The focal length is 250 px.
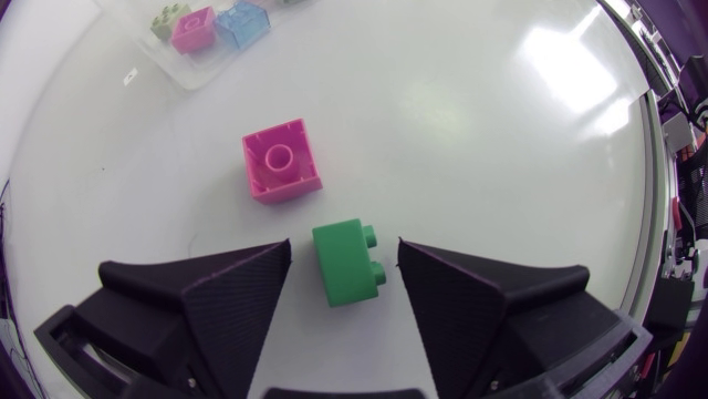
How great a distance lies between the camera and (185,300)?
3.6 cm

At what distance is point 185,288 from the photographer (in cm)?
3.8

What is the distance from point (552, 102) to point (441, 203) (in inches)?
5.71

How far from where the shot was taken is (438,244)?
12.1 centimetres

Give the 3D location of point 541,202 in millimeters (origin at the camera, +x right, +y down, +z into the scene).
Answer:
(129, 14, 126)

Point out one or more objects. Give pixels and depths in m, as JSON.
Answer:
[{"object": "green duplo brick", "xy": [349, 259], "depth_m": 0.092}, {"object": "magenta brick", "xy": [282, 161], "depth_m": 0.119}]

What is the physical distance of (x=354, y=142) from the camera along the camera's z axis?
137 mm

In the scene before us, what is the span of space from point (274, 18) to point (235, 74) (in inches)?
2.50

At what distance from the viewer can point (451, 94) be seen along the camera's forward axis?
146mm

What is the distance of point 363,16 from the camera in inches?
6.59

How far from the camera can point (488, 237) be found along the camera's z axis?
0.121 m

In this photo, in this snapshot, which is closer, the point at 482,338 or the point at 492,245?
the point at 482,338

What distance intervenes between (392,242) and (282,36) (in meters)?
0.161

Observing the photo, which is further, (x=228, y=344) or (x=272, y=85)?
(x=272, y=85)

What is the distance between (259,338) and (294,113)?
0.388 ft

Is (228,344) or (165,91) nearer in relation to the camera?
(228,344)

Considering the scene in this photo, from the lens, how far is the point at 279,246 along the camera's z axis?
88mm

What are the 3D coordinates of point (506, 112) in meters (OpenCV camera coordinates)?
(0.113, -0.047, 0.143)
